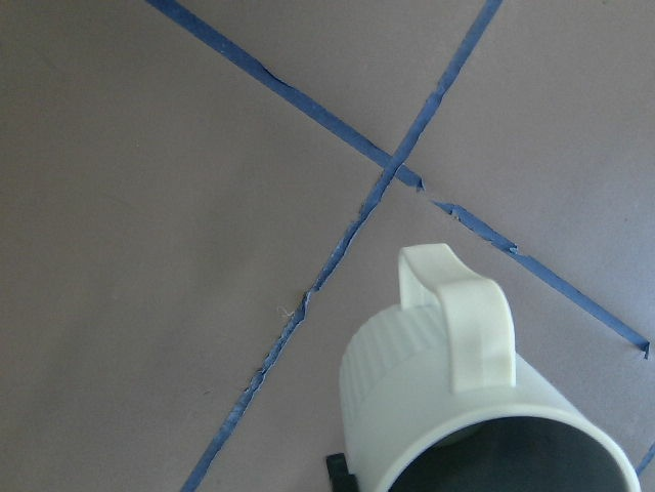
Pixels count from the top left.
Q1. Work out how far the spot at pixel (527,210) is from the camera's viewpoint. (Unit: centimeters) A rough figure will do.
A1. 37cm

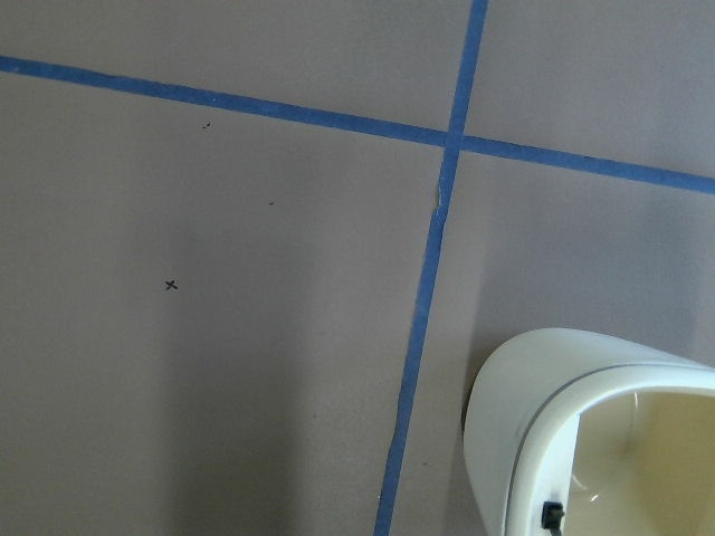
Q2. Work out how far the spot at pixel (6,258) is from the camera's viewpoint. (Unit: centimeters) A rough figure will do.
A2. 34cm

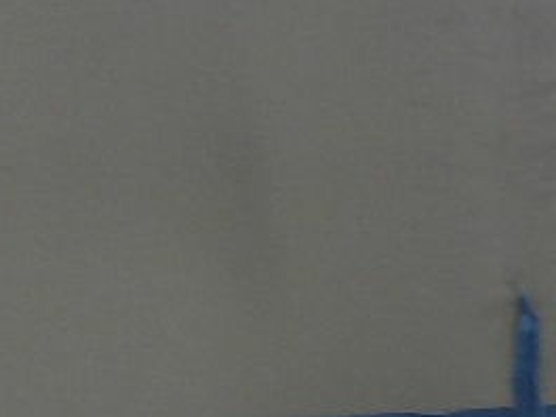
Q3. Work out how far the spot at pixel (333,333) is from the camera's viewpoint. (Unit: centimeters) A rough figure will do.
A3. 29cm

